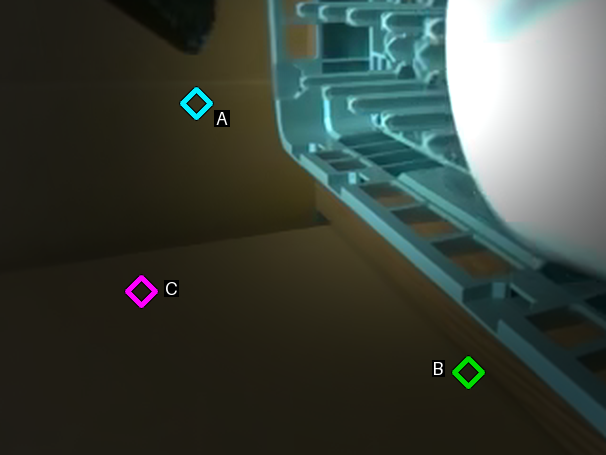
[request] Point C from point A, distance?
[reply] Roughly 22.8 cm in a straight line.
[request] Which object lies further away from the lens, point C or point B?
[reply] Looks like point C.
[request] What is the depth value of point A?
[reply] Approximately 74.1 cm.
